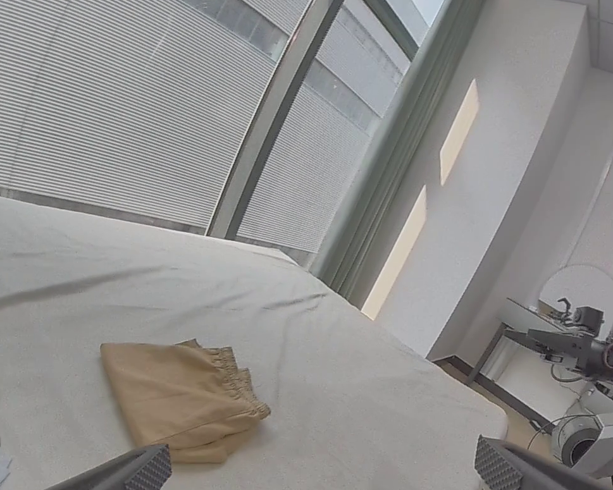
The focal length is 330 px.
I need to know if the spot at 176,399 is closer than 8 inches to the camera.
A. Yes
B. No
B. No
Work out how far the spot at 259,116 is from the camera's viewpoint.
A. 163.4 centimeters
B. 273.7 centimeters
A. 163.4 centimeters
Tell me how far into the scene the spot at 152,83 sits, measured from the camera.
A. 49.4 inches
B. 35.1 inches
A. 49.4 inches
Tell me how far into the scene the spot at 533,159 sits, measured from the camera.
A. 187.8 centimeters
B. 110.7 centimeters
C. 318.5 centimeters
A. 187.8 centimeters
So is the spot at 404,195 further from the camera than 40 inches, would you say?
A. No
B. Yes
B. Yes
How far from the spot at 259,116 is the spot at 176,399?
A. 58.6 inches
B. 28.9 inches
A. 58.6 inches
